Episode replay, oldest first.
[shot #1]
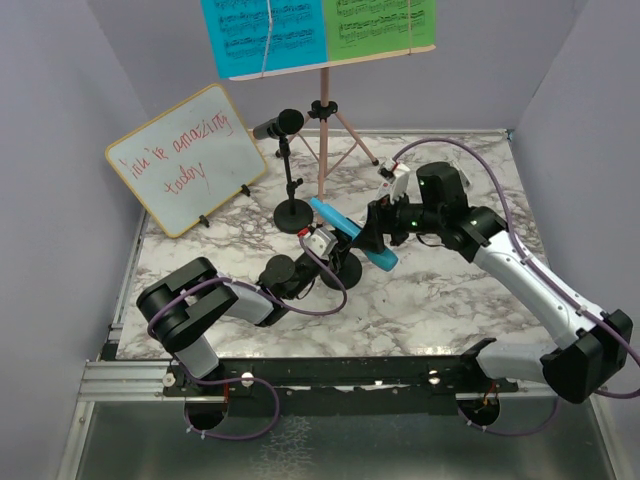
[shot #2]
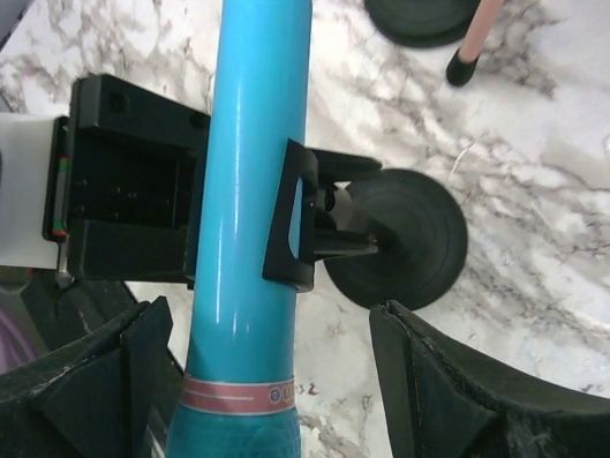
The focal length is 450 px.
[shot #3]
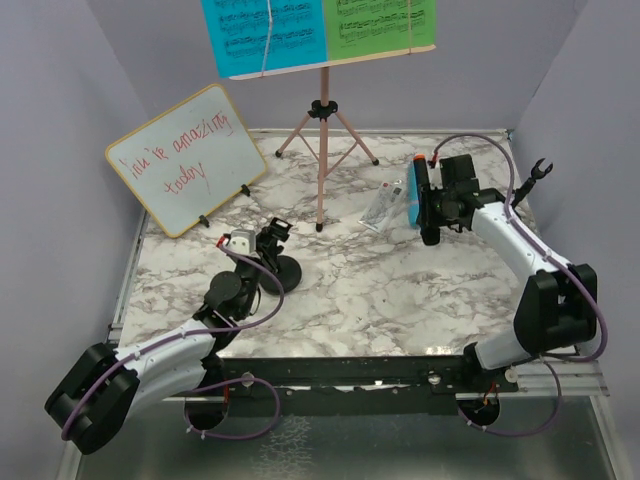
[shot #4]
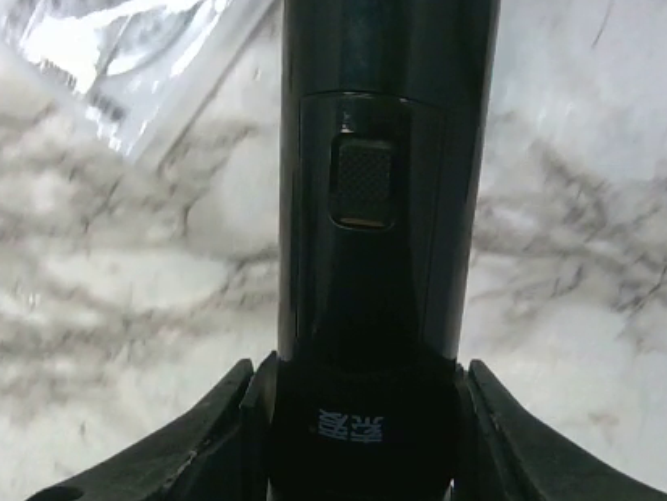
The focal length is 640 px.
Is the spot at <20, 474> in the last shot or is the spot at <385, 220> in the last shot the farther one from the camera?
spot at <20, 474> in the last shot
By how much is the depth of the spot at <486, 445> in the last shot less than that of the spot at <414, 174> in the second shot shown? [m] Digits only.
0.245
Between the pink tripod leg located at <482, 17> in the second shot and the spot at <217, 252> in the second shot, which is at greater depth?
pink tripod leg located at <482, 17> in the second shot
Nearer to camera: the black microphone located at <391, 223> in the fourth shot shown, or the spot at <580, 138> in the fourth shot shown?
black microphone located at <391, 223> in the fourth shot shown
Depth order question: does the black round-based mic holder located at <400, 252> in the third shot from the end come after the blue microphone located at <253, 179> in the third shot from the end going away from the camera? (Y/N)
Y
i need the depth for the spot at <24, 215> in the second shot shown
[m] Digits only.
0.164
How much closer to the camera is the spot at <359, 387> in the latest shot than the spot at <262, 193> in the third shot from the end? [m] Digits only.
0.023
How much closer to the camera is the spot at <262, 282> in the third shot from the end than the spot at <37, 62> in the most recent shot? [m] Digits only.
0.119
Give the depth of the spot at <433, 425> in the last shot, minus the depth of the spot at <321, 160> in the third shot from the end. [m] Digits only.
-0.072
